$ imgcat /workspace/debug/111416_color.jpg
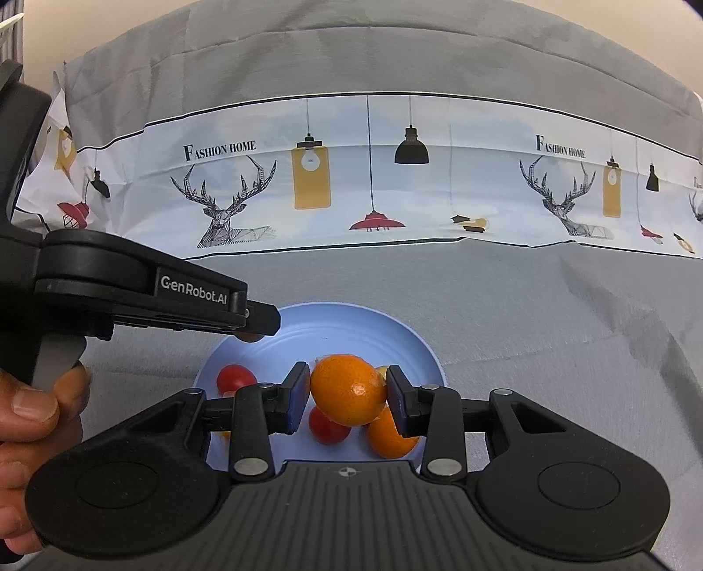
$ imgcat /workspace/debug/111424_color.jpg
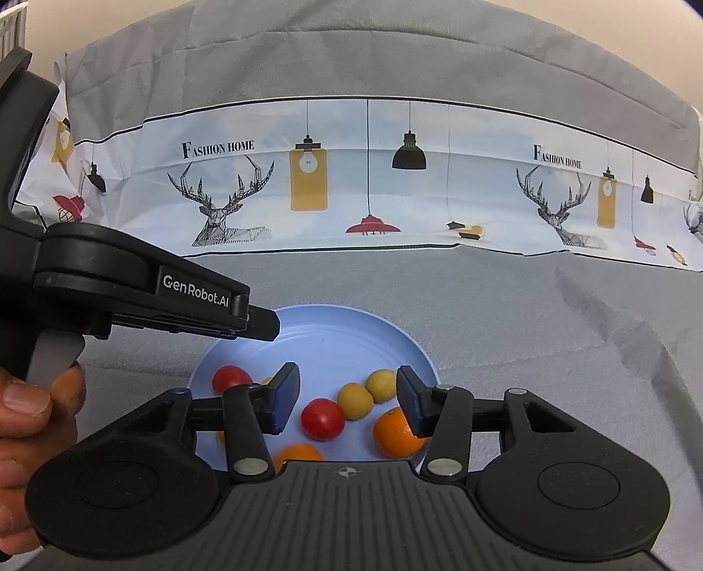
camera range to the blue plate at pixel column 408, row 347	28.0 cm
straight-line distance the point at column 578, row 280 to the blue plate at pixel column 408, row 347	30.3 cm
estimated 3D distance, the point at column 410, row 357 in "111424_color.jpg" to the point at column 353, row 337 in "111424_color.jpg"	5.9 cm
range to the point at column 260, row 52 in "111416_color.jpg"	41.8 cm
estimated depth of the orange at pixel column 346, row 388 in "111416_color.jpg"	12.7 cm
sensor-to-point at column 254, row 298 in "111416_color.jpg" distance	36.5 cm
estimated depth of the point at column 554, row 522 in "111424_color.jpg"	3.6 cm
